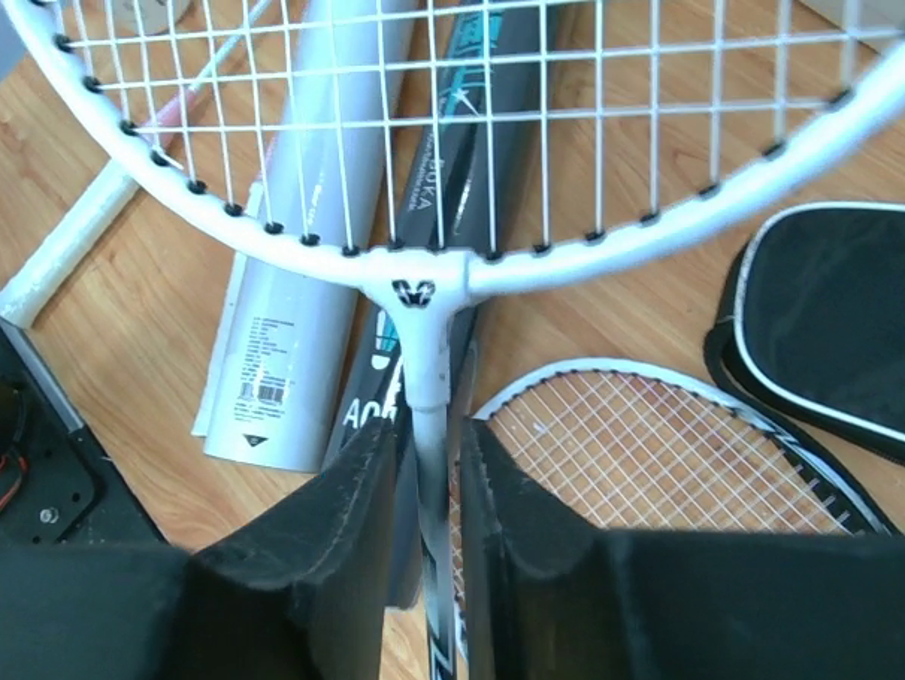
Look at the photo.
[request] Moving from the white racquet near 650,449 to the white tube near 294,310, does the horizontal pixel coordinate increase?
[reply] no
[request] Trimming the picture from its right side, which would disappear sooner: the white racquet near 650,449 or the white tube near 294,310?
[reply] the white racquet
